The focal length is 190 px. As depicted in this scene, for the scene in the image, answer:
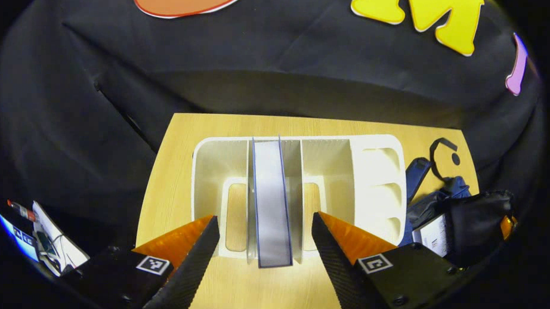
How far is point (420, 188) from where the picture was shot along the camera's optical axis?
438 mm

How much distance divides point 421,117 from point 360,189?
1.543 feet

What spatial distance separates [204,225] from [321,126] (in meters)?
0.476

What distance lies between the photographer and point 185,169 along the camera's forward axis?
0.470m

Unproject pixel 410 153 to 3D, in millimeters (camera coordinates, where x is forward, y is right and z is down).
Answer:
(483, 425, 8)

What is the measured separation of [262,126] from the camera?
533 mm

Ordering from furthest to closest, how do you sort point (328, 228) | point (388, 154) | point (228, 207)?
point (228, 207) → point (388, 154) → point (328, 228)

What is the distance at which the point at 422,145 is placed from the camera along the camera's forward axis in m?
0.496

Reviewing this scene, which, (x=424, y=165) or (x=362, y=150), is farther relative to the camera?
(x=424, y=165)

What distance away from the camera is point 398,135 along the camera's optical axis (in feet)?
1.688

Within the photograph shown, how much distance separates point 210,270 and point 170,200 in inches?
8.90

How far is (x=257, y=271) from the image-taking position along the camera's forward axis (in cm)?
35.8

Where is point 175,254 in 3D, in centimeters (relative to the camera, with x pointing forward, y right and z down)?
(8.3, -5.6, 6.7)

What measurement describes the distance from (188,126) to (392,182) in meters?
0.551

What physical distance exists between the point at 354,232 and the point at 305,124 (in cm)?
45.3

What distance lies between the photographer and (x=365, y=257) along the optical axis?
0.265ft

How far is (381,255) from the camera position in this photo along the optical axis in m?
0.074

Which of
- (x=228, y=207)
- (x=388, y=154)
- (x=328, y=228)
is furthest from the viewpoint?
(x=228, y=207)

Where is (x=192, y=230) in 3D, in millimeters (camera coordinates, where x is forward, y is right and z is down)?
(117, -58, 63)

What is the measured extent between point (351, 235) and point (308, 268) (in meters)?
0.353

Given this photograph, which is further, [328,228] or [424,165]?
[424,165]

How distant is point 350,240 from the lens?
10.3 centimetres
